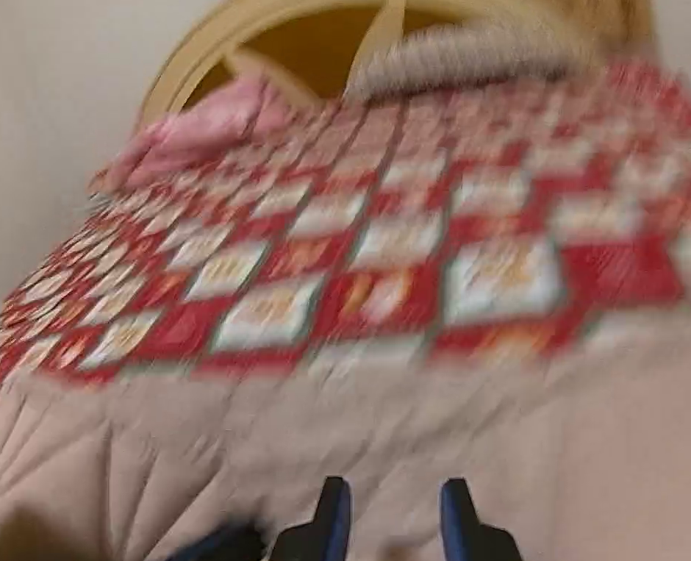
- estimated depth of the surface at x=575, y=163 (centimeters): 50.5
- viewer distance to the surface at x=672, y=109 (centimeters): 98.1
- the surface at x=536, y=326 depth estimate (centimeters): 27.1
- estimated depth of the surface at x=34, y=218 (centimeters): 180.5
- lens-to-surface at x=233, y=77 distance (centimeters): 153.6
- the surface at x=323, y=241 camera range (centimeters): 47.2
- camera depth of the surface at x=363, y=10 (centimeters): 133.7
